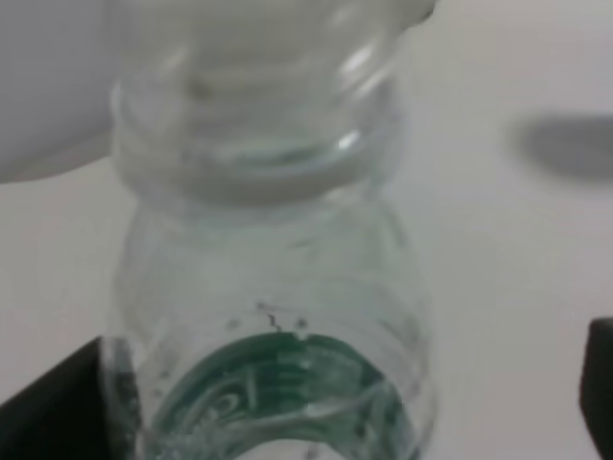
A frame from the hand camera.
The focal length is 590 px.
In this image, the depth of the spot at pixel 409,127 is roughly 13.8 in.
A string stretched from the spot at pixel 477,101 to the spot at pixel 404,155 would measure 3.1 in.
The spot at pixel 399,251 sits 10.7 in from the camera.
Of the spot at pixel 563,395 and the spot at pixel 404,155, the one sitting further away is the spot at pixel 404,155.
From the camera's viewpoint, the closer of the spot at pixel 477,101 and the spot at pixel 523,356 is the spot at pixel 523,356.
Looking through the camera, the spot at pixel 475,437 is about 7.8 in away.
